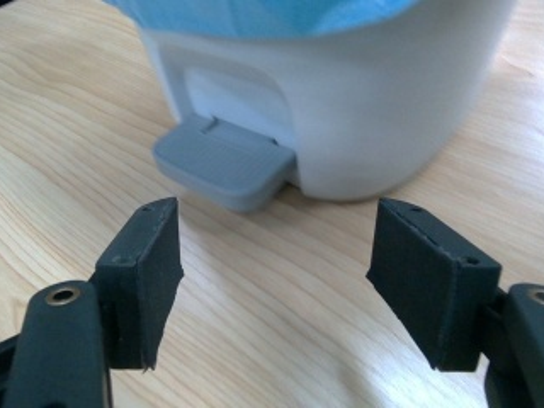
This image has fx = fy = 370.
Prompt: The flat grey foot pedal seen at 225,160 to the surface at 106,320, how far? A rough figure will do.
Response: 11 centimetres

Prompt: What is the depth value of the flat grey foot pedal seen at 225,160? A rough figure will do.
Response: 17 centimetres

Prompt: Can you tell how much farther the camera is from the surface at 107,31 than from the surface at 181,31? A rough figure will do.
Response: 25 centimetres

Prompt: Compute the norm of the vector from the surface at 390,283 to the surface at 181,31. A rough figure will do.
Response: 10 centimetres

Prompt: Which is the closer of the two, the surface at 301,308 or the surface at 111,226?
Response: the surface at 301,308

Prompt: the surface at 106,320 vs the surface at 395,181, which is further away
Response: the surface at 395,181

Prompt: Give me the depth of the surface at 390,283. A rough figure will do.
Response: 10 centimetres

